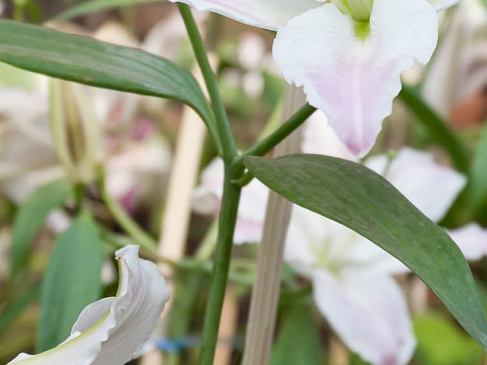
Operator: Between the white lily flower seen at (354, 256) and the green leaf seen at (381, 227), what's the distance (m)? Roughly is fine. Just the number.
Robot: 0.28
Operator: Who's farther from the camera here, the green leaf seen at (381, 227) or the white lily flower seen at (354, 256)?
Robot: white lily flower
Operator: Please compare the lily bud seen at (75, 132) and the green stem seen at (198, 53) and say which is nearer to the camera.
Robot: green stem
